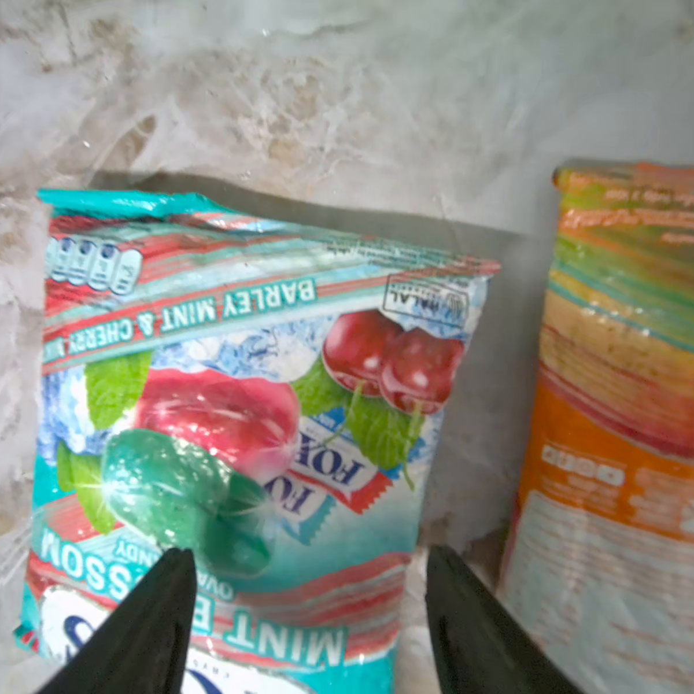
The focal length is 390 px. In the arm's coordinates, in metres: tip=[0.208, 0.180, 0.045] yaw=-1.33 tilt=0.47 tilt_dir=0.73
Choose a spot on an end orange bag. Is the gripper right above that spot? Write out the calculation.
End orange bag: at (690, 555)
Where the gripper would land: (313, 565)
Gap right in the picture ≈ 0.084 m
Gap up in the picture ≈ 0.009 m
Picture right, in the arm's axes = (cos(yaw), sin(yaw)) = (cos(-1.33), sin(-1.33)) = (0.238, -0.971)
Picture up, in the arm's axes = (-sin(yaw), cos(yaw)) = (0.971, 0.238)
Move = gap right × picture right + gap up × picture up = 0.084 × (0.238, -0.971) + 0.009 × (0.971, 0.238) = (0.029, -0.079) m
Goal = tip + move = (0.208, 0.180) + (0.029, -0.079) = (0.237, 0.101) m
Length of the move = √(0.029² + (-0.079)²) = 0.084 m
Lined up (within 0.02 m)? 0.084 ≥ 0.02, so no
